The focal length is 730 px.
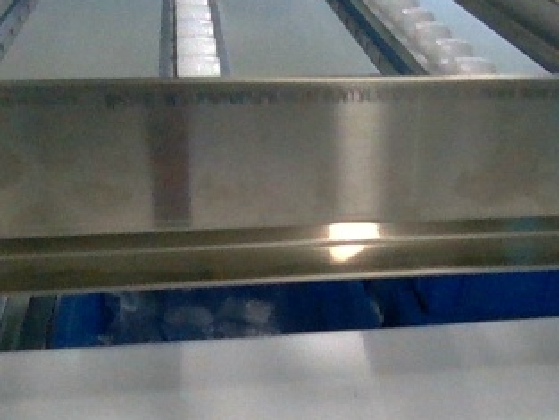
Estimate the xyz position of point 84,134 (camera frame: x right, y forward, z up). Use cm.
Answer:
(-7.4, 28.5, 2.8)

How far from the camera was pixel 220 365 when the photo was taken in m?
0.40

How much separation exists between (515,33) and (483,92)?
0.24 m

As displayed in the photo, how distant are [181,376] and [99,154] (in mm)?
152

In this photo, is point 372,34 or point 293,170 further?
point 372,34

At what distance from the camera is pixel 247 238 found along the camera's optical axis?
1.068 ft

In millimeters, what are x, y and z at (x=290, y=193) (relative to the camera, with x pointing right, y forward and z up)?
(5, 311, 6)

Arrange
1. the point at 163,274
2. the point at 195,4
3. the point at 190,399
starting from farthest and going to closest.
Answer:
the point at 195,4
the point at 190,399
the point at 163,274

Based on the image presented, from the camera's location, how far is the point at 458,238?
0.34 meters

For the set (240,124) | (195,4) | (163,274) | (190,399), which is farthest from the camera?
(195,4)

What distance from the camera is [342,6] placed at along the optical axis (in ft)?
2.12

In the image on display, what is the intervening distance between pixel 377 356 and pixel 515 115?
16.4 cm

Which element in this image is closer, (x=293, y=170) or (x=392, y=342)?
(x=293, y=170)

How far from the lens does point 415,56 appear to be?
17.87 inches

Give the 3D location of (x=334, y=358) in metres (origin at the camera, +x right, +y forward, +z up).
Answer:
(0.031, 0.406, -0.085)

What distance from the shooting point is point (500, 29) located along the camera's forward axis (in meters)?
0.53

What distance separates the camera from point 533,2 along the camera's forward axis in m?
0.48

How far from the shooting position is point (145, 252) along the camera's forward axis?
0.33 meters

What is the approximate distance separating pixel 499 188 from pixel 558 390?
0.474ft

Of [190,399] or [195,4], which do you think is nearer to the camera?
[190,399]

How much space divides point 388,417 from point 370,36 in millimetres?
301

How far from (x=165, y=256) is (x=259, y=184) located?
5.8cm

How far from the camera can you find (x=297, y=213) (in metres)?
0.32
